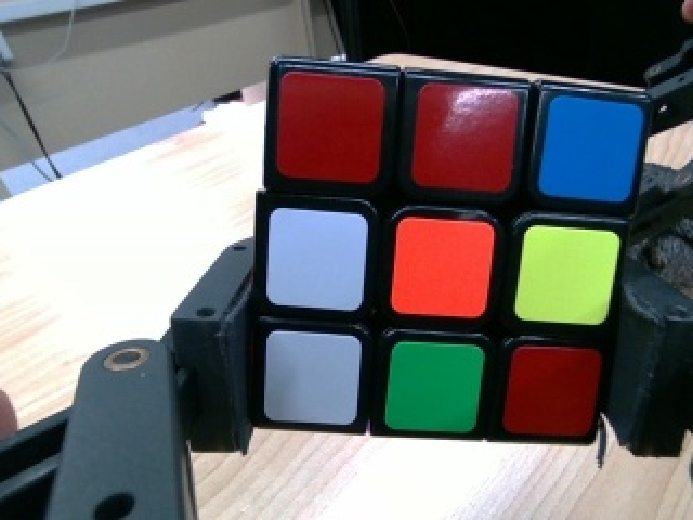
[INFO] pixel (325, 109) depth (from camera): 7.8 centimetres
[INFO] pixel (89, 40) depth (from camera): 135.7 centimetres
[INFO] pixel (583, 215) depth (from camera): 7.9 centimetres
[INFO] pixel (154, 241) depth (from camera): 32.6 centimetres
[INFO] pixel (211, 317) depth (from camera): 7.5 centimetres
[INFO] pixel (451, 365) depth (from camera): 8.3 centimetres
